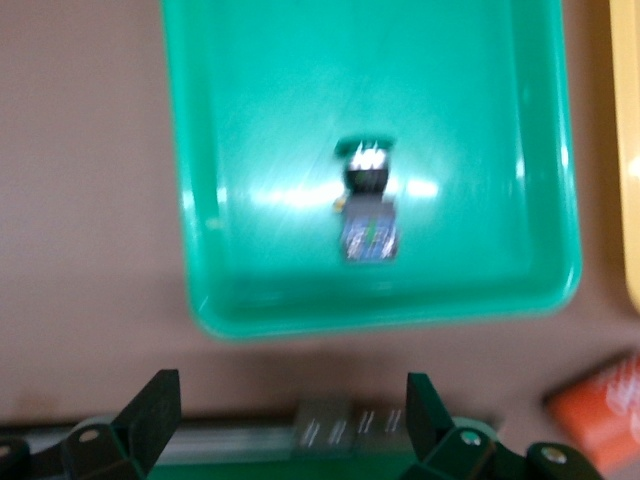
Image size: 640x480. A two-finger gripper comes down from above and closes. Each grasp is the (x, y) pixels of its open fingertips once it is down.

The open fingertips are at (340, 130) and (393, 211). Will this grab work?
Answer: No

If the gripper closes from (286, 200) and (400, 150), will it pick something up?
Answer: No

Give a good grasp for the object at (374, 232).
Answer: [[308, 247], [420, 194]]

